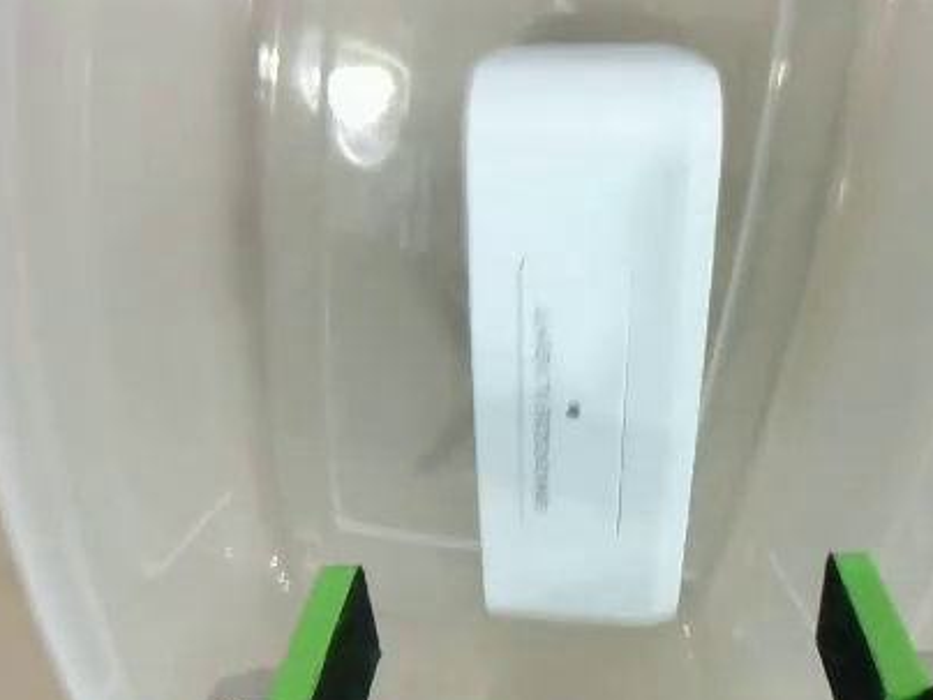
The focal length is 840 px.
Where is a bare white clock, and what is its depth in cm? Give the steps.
Pixel: (590, 333)
Edge pixels: (469, 334), (705, 334)
Apparent size = 705 - 469 = 236 px
Actual size ≈ 4.7 cm
Distance from the camera = focal length · actual size / apparent size = 840 · 4.7 / 236 = 16.7 cm
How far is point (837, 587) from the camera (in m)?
0.129
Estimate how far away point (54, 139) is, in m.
0.214
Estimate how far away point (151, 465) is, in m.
0.264
